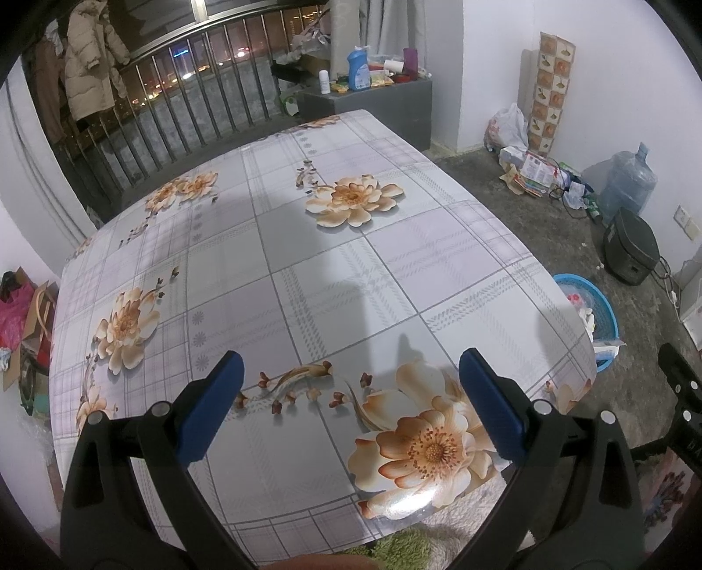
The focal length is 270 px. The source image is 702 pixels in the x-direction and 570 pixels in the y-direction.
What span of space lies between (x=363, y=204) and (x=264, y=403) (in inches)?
8.93

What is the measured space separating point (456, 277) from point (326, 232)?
13.6 cm

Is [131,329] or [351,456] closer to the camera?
[351,456]

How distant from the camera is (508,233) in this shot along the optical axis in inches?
10.12

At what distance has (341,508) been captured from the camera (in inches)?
4.83

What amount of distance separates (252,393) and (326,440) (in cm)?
6.6

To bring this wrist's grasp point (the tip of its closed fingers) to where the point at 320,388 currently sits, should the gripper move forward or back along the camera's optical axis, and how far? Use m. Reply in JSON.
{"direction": "forward", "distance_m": 0.048}

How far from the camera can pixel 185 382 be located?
186 mm

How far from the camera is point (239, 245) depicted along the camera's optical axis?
0.278 meters

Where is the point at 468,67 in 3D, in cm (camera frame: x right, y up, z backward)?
(54.6, 99.9, -88.7)

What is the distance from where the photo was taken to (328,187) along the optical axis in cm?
32.6

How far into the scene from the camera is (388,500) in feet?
0.408

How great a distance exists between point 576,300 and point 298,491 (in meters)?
0.655

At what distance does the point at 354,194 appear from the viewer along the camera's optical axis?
1.015ft

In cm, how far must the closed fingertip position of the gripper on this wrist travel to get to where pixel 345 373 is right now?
6.2

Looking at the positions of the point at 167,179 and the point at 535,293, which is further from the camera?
the point at 167,179

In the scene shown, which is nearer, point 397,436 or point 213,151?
point 397,436

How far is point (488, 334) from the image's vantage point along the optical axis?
0.187m

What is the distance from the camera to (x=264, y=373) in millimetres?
188

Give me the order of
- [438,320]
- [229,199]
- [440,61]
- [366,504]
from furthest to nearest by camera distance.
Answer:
[440,61], [229,199], [438,320], [366,504]

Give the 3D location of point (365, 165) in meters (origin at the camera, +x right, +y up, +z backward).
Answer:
(0.017, 0.159, -0.351)

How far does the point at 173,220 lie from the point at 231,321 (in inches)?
9.21

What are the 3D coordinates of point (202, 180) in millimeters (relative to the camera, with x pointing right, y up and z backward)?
(-255, 168, -385)

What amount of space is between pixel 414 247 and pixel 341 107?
2.925ft

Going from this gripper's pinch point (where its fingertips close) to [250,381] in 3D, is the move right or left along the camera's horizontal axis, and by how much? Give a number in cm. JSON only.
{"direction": "left", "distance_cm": 7.8}

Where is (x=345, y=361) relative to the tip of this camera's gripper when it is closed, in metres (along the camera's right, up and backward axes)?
(-0.005, -0.024, -0.059)

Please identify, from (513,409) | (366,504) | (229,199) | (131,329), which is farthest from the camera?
(229,199)
